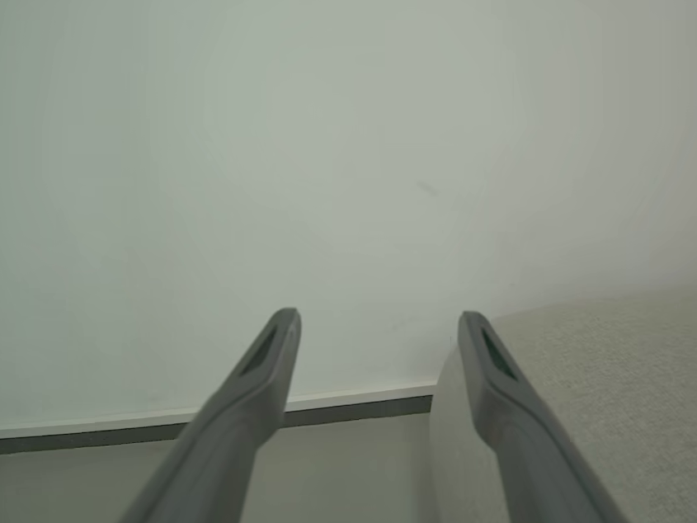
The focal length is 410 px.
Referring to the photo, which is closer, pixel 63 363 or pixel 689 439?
pixel 689 439

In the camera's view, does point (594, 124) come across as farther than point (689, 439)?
Yes

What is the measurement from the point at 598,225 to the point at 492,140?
0.751ft

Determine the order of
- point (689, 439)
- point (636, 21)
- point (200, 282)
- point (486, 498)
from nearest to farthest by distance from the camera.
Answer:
point (689, 439)
point (486, 498)
point (636, 21)
point (200, 282)

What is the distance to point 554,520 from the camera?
0.054 m

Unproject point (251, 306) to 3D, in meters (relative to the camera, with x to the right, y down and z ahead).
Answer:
(-0.165, 0.078, 0.696)

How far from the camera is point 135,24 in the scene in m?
0.556

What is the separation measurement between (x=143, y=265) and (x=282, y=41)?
0.401 meters

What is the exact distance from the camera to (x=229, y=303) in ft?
2.279

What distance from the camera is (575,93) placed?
21.71 inches

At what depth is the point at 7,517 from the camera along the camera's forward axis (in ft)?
2.228

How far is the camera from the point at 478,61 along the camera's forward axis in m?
0.546

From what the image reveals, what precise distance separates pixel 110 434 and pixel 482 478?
796mm

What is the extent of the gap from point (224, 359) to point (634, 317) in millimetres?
641

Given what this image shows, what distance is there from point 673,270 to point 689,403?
1.710 ft

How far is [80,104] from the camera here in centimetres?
59.4

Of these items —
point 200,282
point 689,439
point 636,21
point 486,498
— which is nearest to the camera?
point 689,439

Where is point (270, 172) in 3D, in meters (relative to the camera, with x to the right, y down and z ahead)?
(-0.114, -0.129, 0.614)

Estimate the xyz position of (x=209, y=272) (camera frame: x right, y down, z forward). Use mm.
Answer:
(-227, 20, 676)

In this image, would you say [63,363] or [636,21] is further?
[63,363]

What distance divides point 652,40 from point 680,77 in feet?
0.228

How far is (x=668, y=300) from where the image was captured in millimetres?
358

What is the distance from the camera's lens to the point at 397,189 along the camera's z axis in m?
0.614
